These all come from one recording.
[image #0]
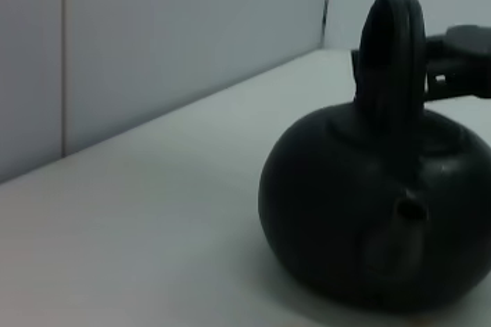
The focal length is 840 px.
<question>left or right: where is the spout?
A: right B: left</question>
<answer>A: right</answer>
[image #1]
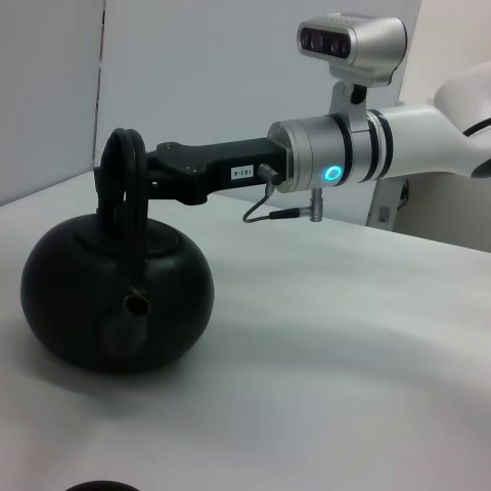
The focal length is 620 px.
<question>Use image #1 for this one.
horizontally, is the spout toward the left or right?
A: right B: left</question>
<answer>B: left</answer>
